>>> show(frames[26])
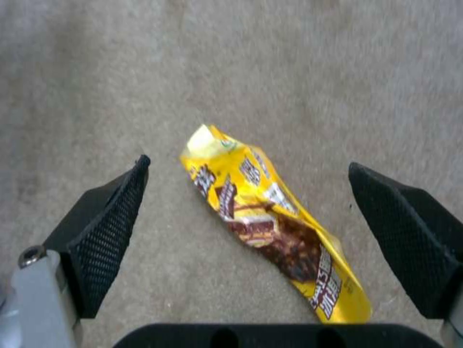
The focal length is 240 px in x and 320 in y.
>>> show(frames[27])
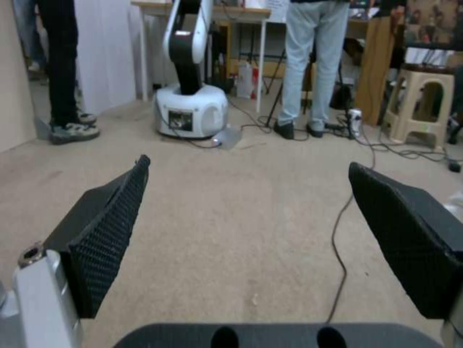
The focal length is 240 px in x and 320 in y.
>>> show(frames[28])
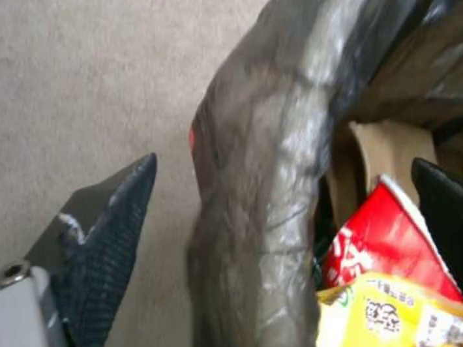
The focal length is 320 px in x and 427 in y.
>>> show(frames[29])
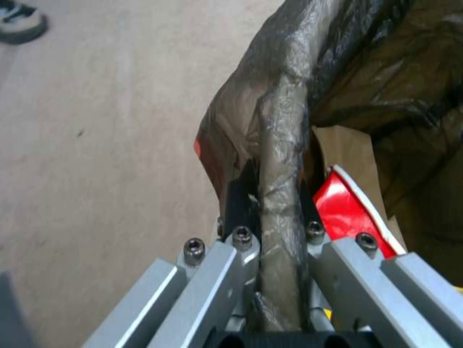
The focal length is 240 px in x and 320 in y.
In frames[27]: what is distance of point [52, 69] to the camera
138.1 cm.
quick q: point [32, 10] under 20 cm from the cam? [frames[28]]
Nope.
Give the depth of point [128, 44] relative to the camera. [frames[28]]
32.4 cm.
